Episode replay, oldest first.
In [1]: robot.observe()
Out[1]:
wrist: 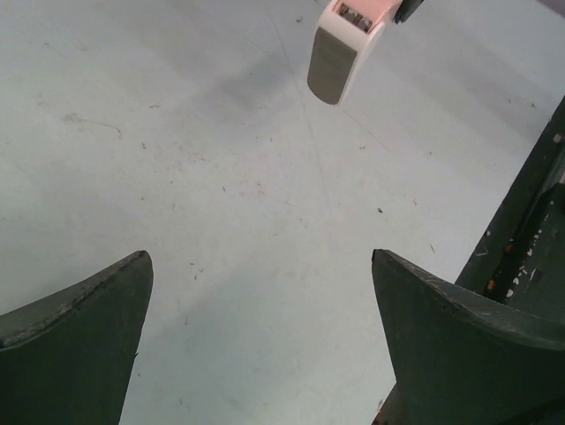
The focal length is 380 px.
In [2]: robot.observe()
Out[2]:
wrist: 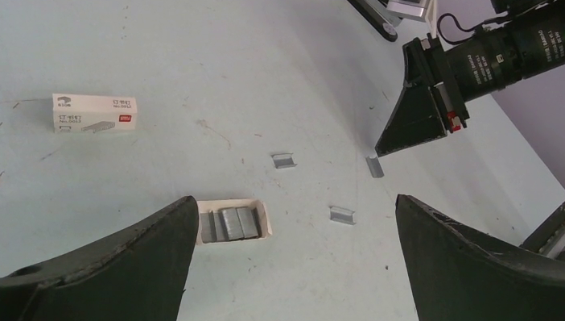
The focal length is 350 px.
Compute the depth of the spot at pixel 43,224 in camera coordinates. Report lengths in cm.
23.1 centimeters

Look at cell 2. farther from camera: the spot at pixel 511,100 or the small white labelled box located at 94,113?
The spot at pixel 511,100

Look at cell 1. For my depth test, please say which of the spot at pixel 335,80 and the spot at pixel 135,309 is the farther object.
The spot at pixel 335,80

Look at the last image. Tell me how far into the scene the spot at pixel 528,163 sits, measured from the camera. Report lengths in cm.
58.4 centimeters

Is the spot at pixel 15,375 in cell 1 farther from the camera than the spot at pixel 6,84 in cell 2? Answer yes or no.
No

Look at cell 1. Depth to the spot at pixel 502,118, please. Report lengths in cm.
38.4 centimeters

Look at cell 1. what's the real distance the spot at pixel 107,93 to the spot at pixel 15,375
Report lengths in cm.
24.7 centimeters

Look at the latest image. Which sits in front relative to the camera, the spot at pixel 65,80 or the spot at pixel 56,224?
The spot at pixel 56,224

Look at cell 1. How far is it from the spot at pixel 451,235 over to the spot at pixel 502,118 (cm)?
17.2 centimeters

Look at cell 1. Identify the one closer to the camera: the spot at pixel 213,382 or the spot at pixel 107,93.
The spot at pixel 213,382

